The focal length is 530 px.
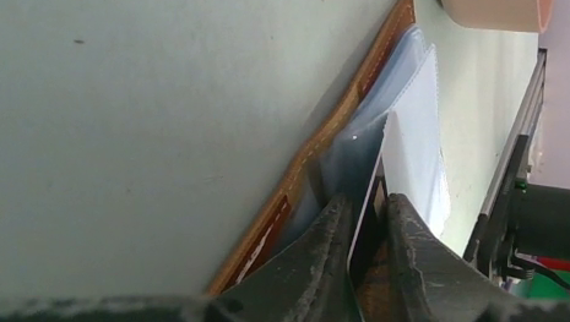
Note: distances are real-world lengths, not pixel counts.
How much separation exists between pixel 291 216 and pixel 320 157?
1.8cm

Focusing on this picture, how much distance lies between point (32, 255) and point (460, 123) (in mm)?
247

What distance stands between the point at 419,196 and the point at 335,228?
6.9 centimetres

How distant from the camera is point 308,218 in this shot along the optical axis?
13.5 cm

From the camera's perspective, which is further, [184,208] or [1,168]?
[184,208]

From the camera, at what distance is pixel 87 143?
82mm

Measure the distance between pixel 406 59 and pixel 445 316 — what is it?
0.434 feet

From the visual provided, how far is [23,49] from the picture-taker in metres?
0.072

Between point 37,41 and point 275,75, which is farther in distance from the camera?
point 275,75

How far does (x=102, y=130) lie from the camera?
0.276 ft

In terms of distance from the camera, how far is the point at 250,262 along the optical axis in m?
0.118

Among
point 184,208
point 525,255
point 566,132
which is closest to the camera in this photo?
point 184,208

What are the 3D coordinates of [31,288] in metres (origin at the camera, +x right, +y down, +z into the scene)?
(-0.034, 0.017, 0.078)

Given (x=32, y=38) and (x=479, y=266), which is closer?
(x=32, y=38)

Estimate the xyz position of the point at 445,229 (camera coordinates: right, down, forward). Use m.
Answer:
(0.089, 0.038, 0.283)

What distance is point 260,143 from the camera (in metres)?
0.120

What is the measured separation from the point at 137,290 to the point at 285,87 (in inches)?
2.18

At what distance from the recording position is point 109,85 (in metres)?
0.084

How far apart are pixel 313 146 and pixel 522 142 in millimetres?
418

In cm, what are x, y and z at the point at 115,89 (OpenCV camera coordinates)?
(-2.5, -1.1, 8.5)

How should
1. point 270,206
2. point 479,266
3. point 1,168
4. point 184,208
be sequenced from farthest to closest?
point 479,266
point 270,206
point 184,208
point 1,168

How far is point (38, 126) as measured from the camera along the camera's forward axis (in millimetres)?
75

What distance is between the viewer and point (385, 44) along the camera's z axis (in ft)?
0.532
